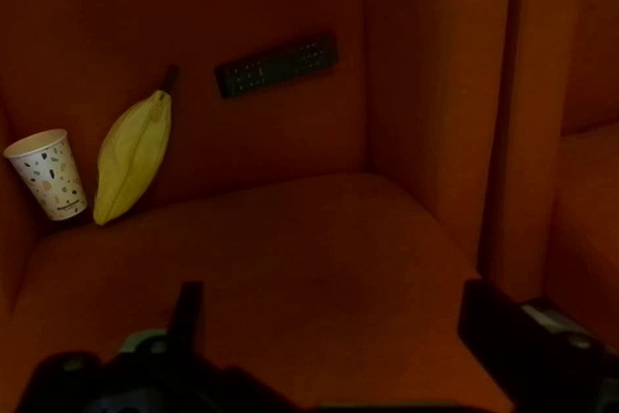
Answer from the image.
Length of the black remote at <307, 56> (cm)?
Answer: 18.3 cm.
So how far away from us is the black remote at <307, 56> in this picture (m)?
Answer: 0.714 m.
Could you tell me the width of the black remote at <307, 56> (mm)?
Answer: 47 mm.
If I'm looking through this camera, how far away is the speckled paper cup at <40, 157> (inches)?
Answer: 25.4 in.
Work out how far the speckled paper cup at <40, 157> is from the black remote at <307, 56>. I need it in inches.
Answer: 16.1 in.
